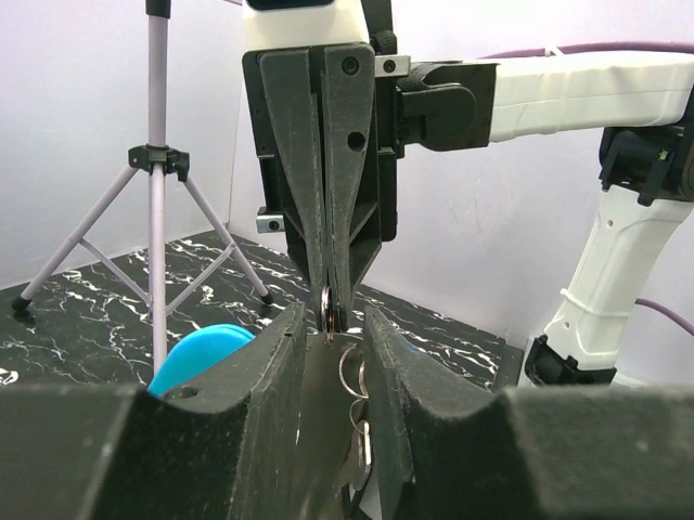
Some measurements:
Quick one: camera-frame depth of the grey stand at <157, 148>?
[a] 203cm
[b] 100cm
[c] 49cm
[c] 49cm
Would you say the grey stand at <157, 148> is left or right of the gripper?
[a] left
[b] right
[a] left
